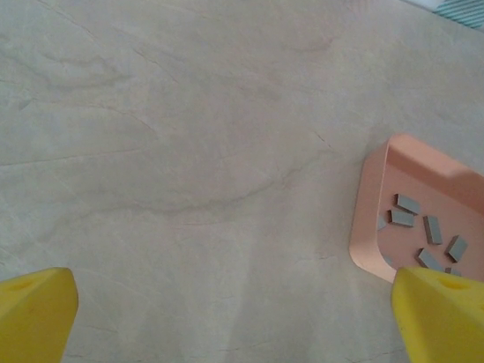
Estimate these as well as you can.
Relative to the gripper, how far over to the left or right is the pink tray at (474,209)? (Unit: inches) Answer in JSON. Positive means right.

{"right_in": 10.3}

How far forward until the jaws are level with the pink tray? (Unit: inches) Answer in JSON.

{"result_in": 9.4}

